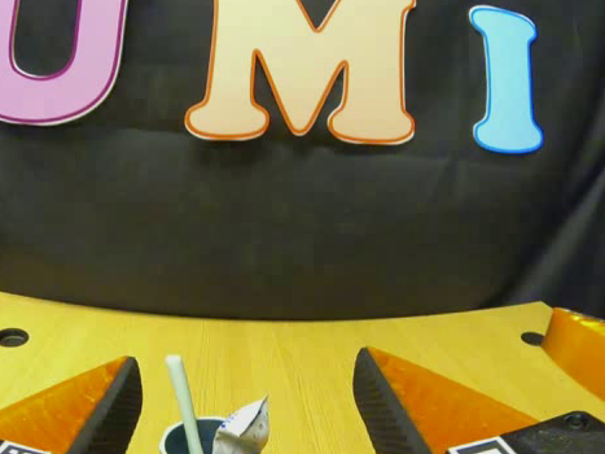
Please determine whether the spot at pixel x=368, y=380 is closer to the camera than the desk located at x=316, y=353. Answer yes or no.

Yes.

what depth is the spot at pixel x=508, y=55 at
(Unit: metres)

0.608 m.

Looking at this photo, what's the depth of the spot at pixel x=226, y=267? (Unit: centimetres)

62.1 cm.

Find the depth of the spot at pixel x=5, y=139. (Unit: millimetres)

453 mm.

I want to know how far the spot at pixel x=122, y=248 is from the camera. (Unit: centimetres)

56.3 cm.

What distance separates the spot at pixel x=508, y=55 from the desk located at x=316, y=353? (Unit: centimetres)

64.0 cm.

